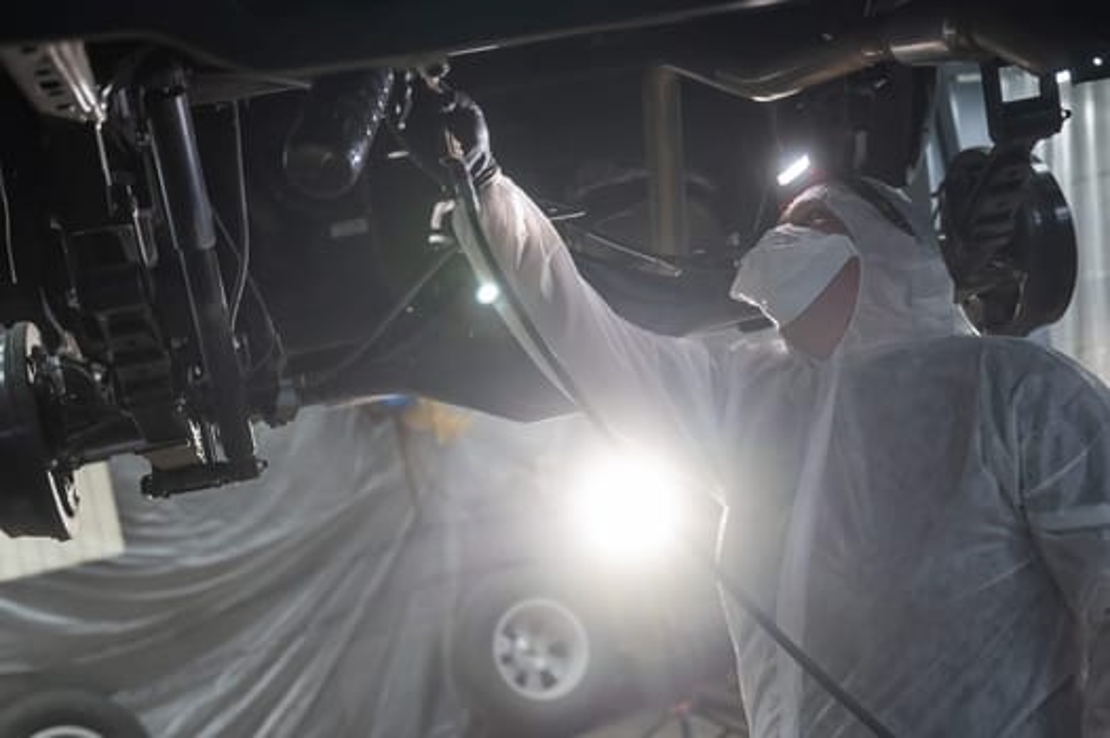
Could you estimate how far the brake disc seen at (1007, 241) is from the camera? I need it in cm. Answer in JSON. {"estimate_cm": 276.6}
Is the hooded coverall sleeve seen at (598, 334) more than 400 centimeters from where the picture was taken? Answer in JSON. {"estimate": false}
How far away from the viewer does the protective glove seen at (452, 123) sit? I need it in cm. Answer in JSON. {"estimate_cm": 221.0}
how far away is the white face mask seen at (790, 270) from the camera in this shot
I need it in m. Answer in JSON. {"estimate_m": 2.277}
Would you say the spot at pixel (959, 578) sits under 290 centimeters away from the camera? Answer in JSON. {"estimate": true}
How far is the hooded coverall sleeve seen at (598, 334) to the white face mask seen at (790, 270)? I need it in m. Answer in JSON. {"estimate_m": 0.292}
